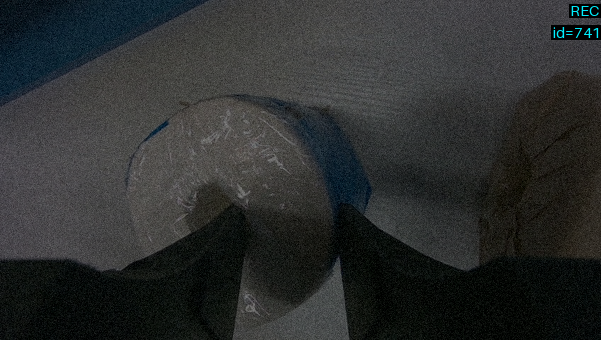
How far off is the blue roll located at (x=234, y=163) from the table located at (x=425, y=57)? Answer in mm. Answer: 140 mm
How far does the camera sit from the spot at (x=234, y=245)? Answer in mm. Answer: 112 mm
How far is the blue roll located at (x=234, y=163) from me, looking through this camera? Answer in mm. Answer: 133 mm
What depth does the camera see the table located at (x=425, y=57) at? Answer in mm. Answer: 192 mm
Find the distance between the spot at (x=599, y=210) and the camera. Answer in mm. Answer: 94 mm
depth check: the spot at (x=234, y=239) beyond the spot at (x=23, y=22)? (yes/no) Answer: no
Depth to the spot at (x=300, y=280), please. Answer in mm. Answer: 128 mm
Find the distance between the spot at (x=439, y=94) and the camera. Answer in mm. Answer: 193 mm
